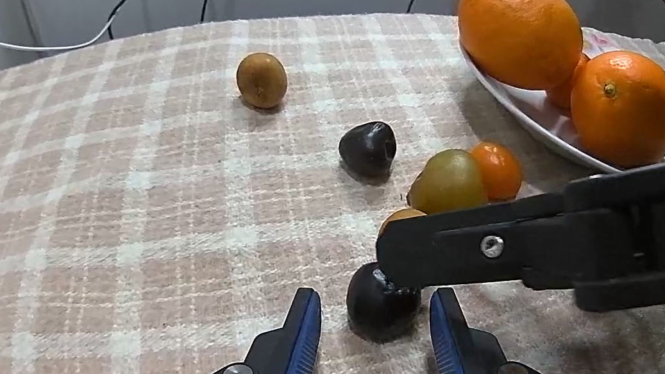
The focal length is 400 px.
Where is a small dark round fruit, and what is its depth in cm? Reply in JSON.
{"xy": [382, 306], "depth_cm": 12.3}
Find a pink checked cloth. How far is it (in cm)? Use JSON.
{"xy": [63, 189], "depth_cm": 14.9}
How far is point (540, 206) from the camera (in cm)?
7.6
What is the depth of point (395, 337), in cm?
13.2
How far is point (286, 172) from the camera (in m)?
0.176
